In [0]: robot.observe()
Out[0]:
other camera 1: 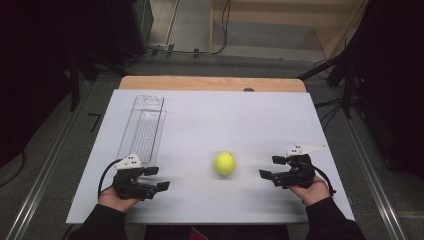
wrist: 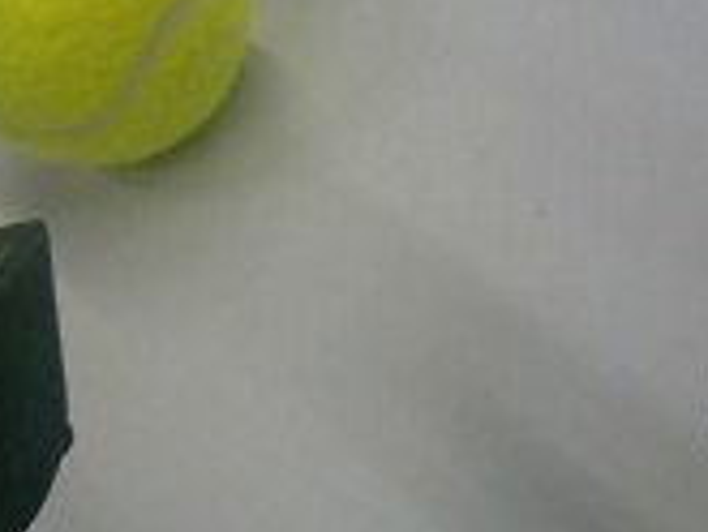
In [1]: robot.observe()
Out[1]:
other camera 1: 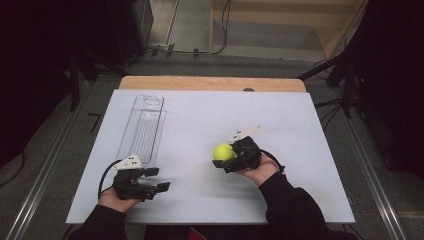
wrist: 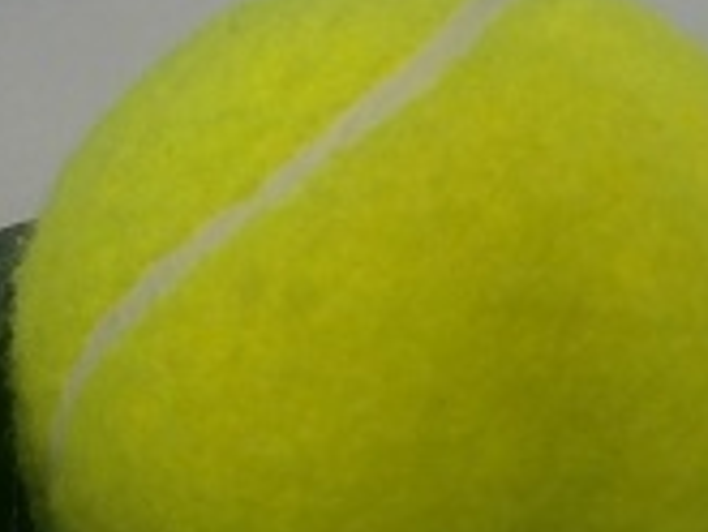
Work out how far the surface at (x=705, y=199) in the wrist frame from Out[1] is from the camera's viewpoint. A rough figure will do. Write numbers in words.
seven centimetres
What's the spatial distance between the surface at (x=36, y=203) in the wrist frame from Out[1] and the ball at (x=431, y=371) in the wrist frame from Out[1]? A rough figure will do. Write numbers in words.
fifteen centimetres
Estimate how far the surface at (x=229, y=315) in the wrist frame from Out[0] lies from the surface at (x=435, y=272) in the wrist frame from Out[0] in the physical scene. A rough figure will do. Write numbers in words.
four centimetres
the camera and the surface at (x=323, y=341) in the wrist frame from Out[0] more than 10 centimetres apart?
yep
